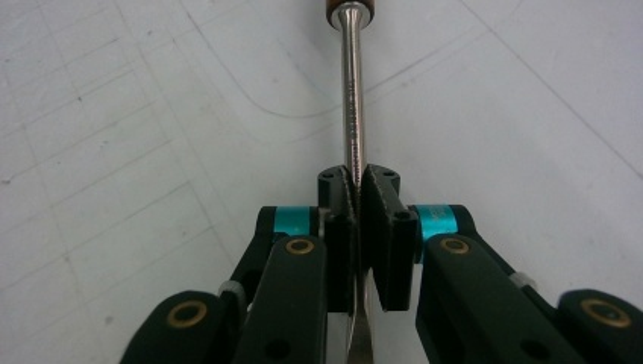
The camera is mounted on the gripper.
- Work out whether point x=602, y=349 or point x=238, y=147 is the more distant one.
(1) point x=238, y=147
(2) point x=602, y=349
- (1)
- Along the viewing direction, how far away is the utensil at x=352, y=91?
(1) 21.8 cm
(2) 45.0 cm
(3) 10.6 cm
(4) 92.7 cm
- (3)
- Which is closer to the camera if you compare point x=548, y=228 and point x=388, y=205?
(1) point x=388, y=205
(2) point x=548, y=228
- (1)
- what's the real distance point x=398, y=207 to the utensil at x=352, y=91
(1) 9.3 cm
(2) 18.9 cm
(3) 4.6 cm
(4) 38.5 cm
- (3)
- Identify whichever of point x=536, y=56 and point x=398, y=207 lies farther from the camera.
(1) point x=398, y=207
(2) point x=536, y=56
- (2)
